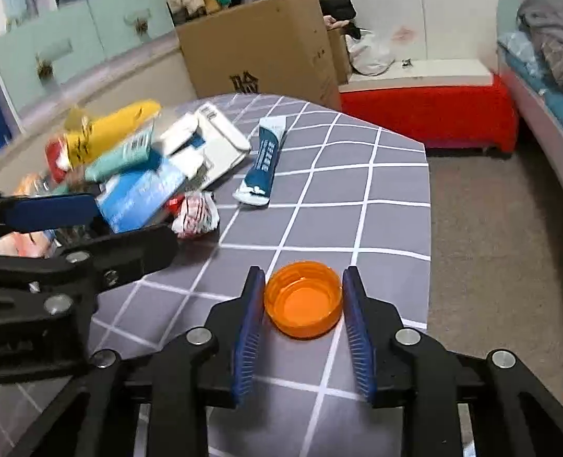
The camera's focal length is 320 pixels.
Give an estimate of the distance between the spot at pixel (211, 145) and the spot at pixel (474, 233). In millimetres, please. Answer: 1058mm
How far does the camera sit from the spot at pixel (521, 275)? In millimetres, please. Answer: 799mm
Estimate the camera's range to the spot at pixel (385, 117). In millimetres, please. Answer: 1292mm
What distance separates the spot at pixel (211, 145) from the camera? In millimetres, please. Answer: 222mm
